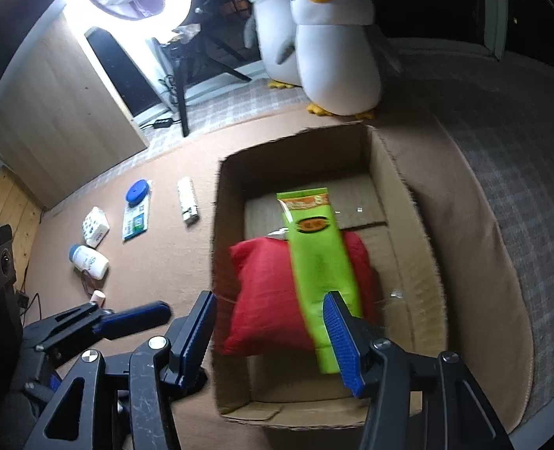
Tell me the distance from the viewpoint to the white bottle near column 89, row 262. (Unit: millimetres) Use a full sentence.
Relative to the camera, the white bottle near column 89, row 262 sits at a depth of 320 millimetres.
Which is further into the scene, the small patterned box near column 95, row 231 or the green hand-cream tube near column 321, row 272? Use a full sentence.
Of the small patterned box near column 95, row 231 and the green hand-cream tube near column 321, row 272, the camera is farther from the small patterned box.
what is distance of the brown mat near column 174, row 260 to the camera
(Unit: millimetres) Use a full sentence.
The camera sees the brown mat near column 174, row 260 at a depth of 299 millimetres.
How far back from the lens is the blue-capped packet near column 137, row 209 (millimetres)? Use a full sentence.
In this image, the depth of the blue-capped packet near column 137, row 209 is roughly 365 millimetres.
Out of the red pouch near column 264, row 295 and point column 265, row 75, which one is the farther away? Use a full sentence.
For the red pouch near column 264, row 295 versus point column 265, row 75, the deeper object is point column 265, row 75.
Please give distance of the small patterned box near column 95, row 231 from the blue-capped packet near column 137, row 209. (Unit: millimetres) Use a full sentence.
As the crow flies, the small patterned box near column 95, row 231 to the blue-capped packet near column 137, row 209 is 103 millimetres.
